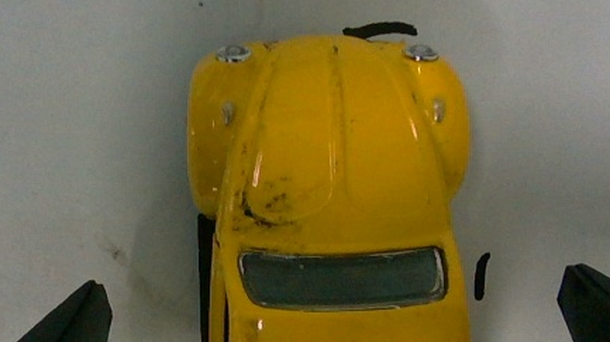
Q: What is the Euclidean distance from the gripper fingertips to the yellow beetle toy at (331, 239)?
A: 20 millimeters.
